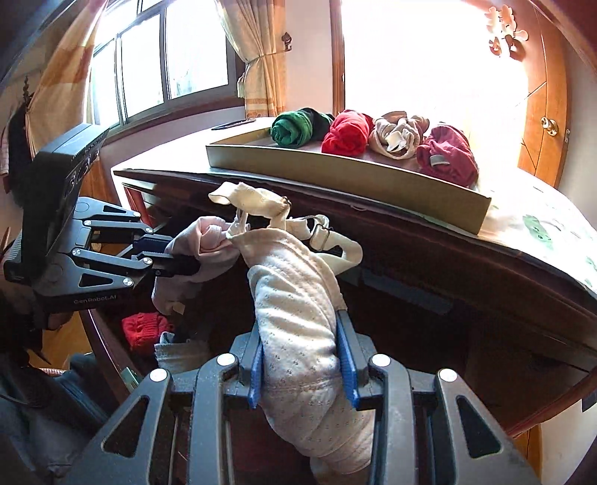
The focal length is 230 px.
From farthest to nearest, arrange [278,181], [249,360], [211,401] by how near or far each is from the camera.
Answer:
[278,181] → [249,360] → [211,401]

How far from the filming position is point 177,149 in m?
0.409

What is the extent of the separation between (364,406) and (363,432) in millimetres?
46

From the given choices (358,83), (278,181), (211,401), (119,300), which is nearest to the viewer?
(211,401)

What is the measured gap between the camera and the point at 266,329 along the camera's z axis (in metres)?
0.091

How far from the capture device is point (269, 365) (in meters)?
0.083

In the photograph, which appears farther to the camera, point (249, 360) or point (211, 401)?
point (249, 360)

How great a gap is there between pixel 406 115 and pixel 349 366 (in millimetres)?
311

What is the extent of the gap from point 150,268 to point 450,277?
21.9 cm

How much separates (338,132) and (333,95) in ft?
3.549

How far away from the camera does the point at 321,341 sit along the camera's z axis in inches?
3.55

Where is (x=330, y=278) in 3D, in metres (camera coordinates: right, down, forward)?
(0.015, 0.011, 0.114)

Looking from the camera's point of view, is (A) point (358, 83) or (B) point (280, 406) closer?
(B) point (280, 406)

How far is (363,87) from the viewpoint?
39.78 inches

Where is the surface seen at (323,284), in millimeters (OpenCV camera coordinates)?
(11, 13, 110)

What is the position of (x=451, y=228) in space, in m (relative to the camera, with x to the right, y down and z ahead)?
(0.103, -0.019, 0.132)

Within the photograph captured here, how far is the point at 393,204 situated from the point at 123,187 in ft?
2.257

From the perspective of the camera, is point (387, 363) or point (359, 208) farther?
point (359, 208)

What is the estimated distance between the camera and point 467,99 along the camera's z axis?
80.8cm

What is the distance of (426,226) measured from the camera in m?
0.139

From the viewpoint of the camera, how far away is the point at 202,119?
1154 mm

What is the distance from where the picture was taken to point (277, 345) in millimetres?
86

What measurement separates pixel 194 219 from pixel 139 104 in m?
1.814
